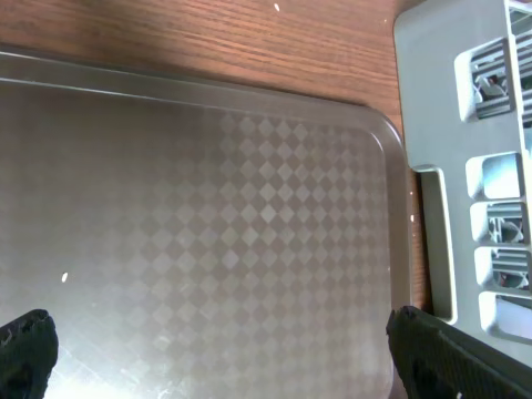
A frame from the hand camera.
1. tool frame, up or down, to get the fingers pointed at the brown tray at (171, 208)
Down
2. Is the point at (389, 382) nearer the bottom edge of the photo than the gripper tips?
Yes
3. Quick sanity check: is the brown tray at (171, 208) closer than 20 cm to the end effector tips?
Yes
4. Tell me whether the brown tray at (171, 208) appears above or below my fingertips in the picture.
Above
